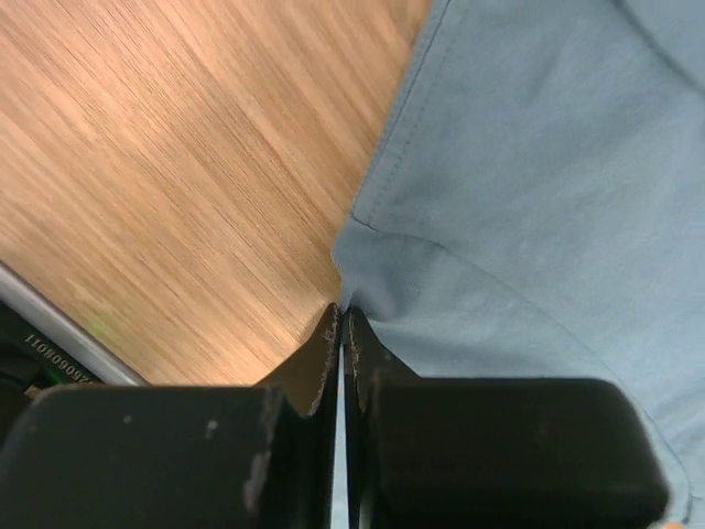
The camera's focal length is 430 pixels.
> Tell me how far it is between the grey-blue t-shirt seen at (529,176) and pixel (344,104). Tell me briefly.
About 6.5 cm, straight-line.
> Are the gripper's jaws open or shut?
The tips of the gripper's jaws are shut or very nearly shut.
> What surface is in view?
A light brown wood-grain surface
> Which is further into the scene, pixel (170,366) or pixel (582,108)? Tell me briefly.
Pixel (170,366), I'd say.
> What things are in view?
Grey-blue cloth, dark gripper jaws, wood-grain surface, part of a dark device with a silver edge
